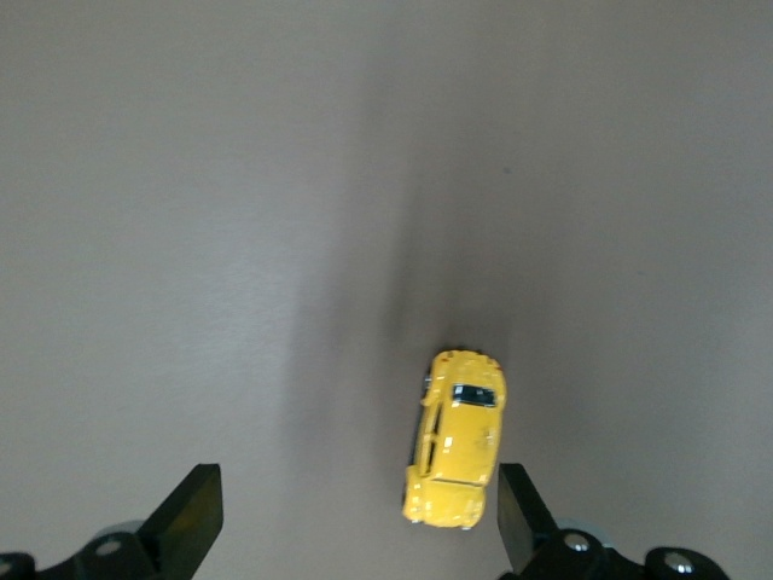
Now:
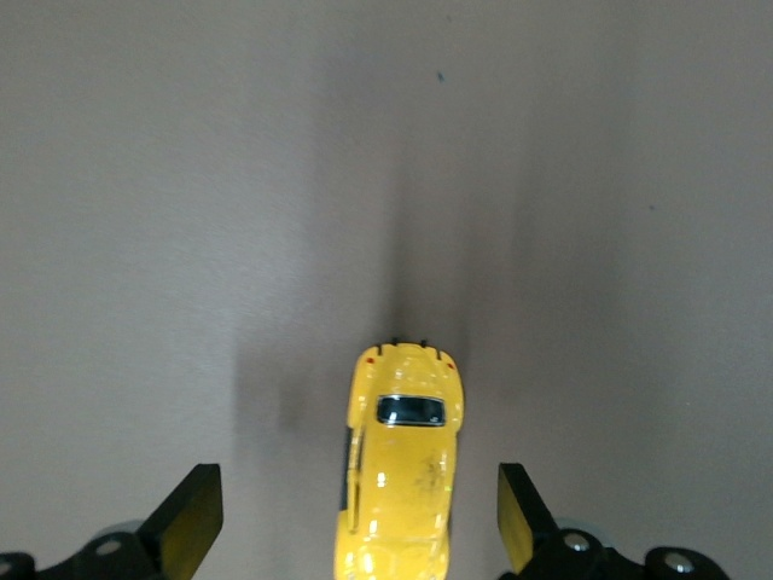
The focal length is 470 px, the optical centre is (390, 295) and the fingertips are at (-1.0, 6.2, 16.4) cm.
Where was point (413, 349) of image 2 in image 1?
[472, 355]
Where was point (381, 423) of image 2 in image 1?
[451, 401]
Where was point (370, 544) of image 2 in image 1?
[435, 486]
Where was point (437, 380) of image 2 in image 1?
[489, 376]
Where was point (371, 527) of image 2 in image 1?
[438, 473]
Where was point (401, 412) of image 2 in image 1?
[465, 395]
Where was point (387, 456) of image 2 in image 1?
[455, 423]
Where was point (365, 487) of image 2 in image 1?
[439, 444]
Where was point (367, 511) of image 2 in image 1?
[438, 461]
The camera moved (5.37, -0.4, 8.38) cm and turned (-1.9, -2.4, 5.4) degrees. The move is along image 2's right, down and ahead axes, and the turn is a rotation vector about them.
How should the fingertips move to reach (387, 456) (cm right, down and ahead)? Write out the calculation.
Match in image 1: (455, 423)
Lens distortion: small
With the camera's turn undone = (455, 423) rotated by (1.9, 2.4, -5.4) degrees = (486, 400)
Parallax in x = 486 − 387 = 99 px
Pixels from centre = 486 − 390 = 96 px
Depth = (focal length × move right − pixels from centre × move ahead) / parallax = (470 × 5.37 − 96 × 8.38) / 99 = (2523.9 − 804.48) / 99 = 1719.42 / 99 = 17.4 cm
Right of the camera = (x − centre x) × depth / focal length = (387 − 390) × 17.4 / 470 = -0.1 cm
Down from the camera = (y − centre y) × depth / focal length = (456 − 295) × 17.4 / 470 = 6.0 cm
Offset = (right, down, depth) − fingertips = (-0.1, 6.0, 17.4) − (-1.0, 6.2, 16.4) = (0.9, -0.2, 1.0) cm
Would the fingertips close on that exact spot? maybe
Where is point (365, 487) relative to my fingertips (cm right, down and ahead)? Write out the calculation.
Match in image 1: (439, 444)
Lens distortion: small
With the camera's turn undone = (439, 444) rotated by (1.9, 2.4, -5.4) degrees = (471, 422)
Parallax in x = 471 − 365 = 106 px
Pixels from centre = 471 − 390 = 81 px
Depth = (focal length × move right − pixels from centre × move ahead) / parallax = (470 × 5.37 − 81 × 8.38) / 106 = (2523.9 − 678.78) / 106 = 1845.12 / 106 = 17.4 cm
Right of the camera = (x − centre x) × depth / focal length = (365 − 390) × 17.4 / 470 = -0.9 cm
Down from the camera = (y − centre y) × depth / focal length = (487 − 295) × 17.4 / 470 = 7.1 cm
Offset = (right, down, depth) − fingertips = (-0.9, 7.1, 17.4) − (-1.0, 6.2, 16.4) = (0.1, 0.9, 1.0) cm
Would the fingertips close on that exact spot? maybe
